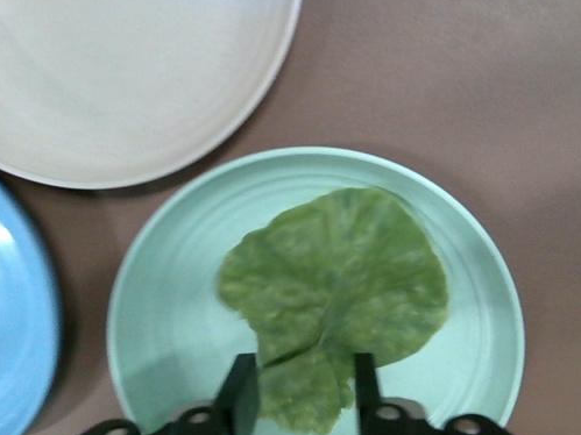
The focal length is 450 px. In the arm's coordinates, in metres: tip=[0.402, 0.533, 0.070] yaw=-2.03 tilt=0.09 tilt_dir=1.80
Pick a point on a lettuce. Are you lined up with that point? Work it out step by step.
Lettuce: at (332, 297)
Spot straight below the gripper: (317, 318)
Gap right in the image ~ 0.006 m
Gap up in the image ~ 0.010 m
Image right, in the arm's axes = (cos(yaw), sin(yaw)) = (cos(-2.03), sin(-2.03)) = (-0.443, -0.896)
Image up, in the arm's axes = (-sin(yaw), cos(yaw)) = (0.896, -0.443)
Move = gap right * image right + gap up * image up = 0.006 * (-0.443, -0.896) + 0.010 * (0.896, -0.443) = (0.006, -0.010) m
Goal = tip + move = (0.402, 0.533) + (0.006, -0.010) = (0.408, 0.523) m
Length of the move = sqrt(0.006**2 + (-0.010)**2) = 0.012 m
Lined up (within 0.02 m)? 0.012 < 0.02, so yes
